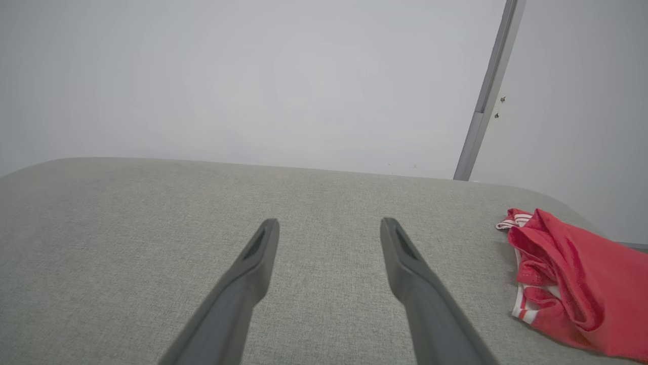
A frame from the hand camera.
the point at [397, 153] camera depth = 64.3 centimeters
the point at [481, 29] depth estimate = 50.8 centimeters
d(the point at [66, 303], the point at [51, 115]) = 79.3 centimeters
